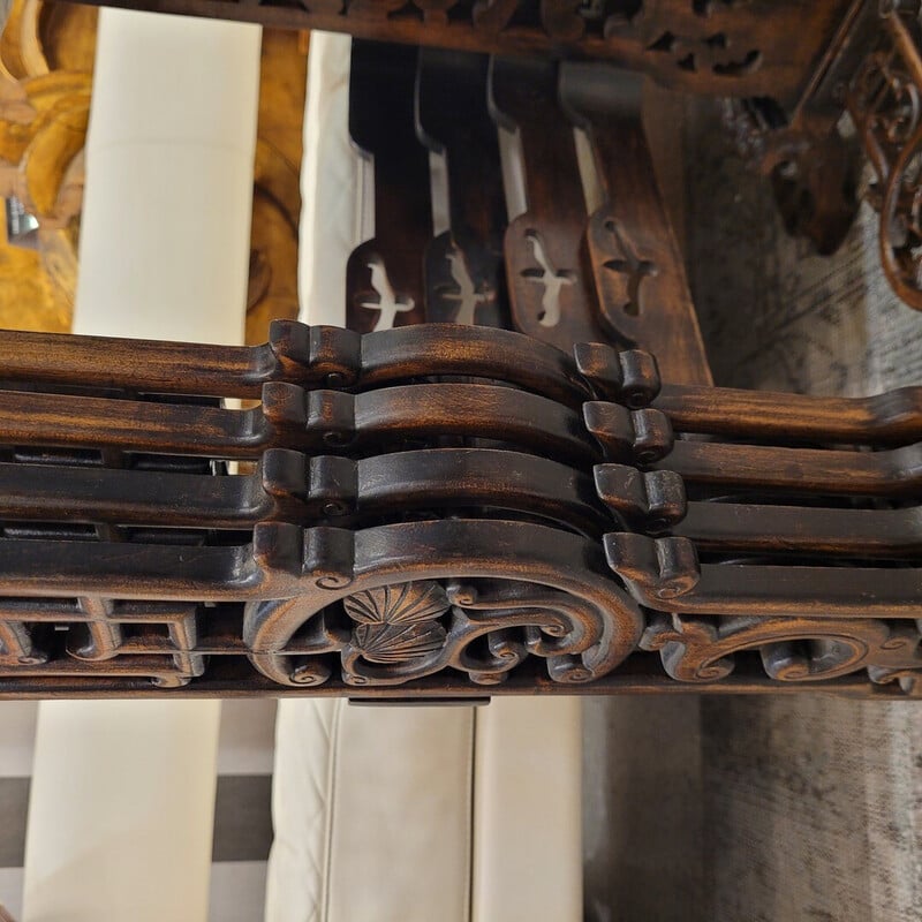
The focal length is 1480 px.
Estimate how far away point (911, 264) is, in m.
1.132
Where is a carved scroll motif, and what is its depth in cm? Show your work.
Pixel: (445, 606)
Endpoints: (248, 617), (632, 603)
Size in pixels = sqrt((632 - 248)**2 + (617 - 603)**2) = 384 px
Real size ~ 20.0 cm
Distance from the camera = focal length * real size / size in pixels = 1480 * 20.0 / 384 = 77.1 cm
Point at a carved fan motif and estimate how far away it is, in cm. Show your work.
Pixel: (398, 621)
Endpoints: (354, 630), (447, 610)
Size in pixels = sqrt((447 - 354)**2 + (630 - 610)**2) = 95 px
Real size ~ 5.0 cm
Distance from the camera = focal length * real size / size in pixels = 1480 * 5.0 / 95 = 77.9 cm
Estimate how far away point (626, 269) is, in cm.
114.4
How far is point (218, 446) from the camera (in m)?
0.752
